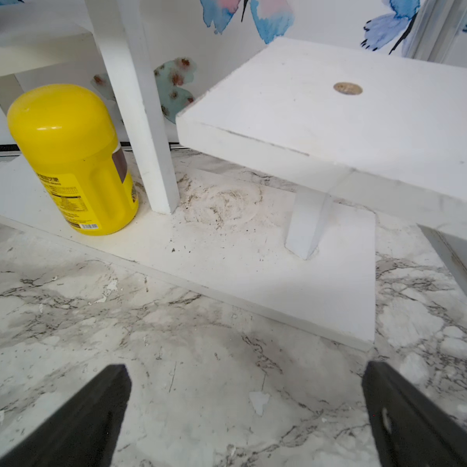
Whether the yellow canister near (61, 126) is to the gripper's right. No.
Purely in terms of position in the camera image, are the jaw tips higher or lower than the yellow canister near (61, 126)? Lower.
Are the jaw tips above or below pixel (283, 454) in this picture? Above.
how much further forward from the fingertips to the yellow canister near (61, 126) Roughly 14.2 centimetres.
